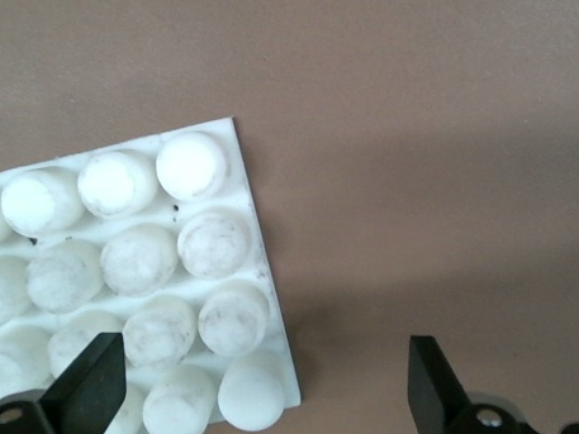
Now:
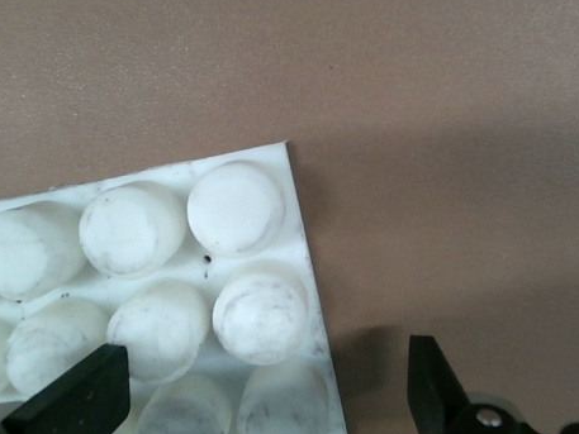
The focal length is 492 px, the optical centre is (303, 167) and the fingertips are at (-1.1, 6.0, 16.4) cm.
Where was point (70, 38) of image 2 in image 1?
[67, 43]
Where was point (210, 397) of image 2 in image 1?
[178, 308]
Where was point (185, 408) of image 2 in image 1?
[159, 314]
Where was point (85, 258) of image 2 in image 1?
[83, 206]
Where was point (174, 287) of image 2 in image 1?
[149, 228]
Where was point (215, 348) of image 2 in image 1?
[181, 273]
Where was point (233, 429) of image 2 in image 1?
[196, 332]
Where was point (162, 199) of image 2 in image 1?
[139, 161]
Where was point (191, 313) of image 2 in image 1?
[162, 244]
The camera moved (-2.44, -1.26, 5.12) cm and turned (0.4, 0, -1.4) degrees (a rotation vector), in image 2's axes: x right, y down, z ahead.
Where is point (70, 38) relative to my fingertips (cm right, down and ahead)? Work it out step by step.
Match in image 1: (67, 43)
Lens distortion: small
Corrected for the turn = (67, 43) rotated by (-0.4, 0, 1.4) degrees = (70, 41)
Parallax in y = 41 - 38 = 3 px, too small to triangulate
Depth by eye: about 15.4 cm
Right of the camera = (x - centre x) * depth / focal length = (70 - 303) * 15.4 / 492 = -7.3 cm
Down from the camera = (y - centre y) * depth / focal length = (38 - 167) * 15.4 / 492 = -4.0 cm
From the fingertips = (right, down, depth) - fingertips = (-7.3, -4.0, 15.4) - (-1.1, 6.0, 16.4) = (-6.2, -10.0, -1.0) cm
If I closed now, would that point be between the fingertips? no
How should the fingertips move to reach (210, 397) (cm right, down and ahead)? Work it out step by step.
Match in image 1: (178, 308)
Lens distortion: small
Corrected for the turn = (178, 308) rotated by (-0.4, 0, 1.4) degrees = (174, 309)
Parallax in y = 309 - 397 = -88 px
Pixels from centre = 309 - 167 = 142 px
Depth = (focal length * move down - pixels from centre * move ahead) / parallax = (492 * (-1.26) - 142 * 5.12) / (-88) = (-619.92 - 727.04) / (-88) = -1346.96 / (-88) = 15.3 cm
Right of the camera = (x - centre x) * depth / focal length = (210 - 303) * 15.3 / 492 = -2.9 cm
Down from the camera = (y - centre y) * depth / focal length = (397 - 167) * 15.3 / 492 = 7.2 cm
From the fingertips = (right, down, depth) - fingertips = (-2.9, 7.2, 15.3) - (-1.1, 6.0, 16.4) = (-1.8, 1.2, -1.1) cm
If I closed now, would that point be between the fingertips? maybe
